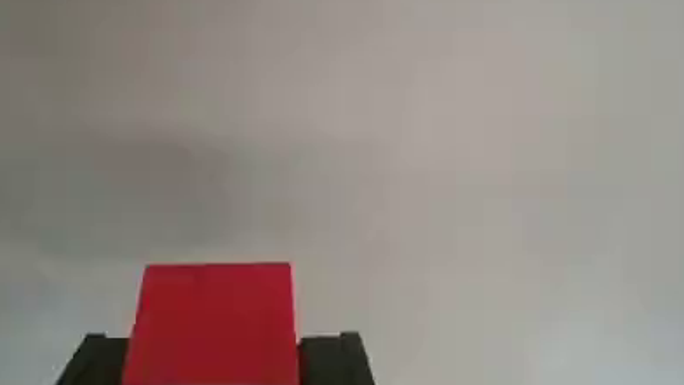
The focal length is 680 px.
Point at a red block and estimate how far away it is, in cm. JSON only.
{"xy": [213, 364], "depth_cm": 12.2}
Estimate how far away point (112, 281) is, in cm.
24.4
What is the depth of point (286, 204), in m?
0.239
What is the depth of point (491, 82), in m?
0.226
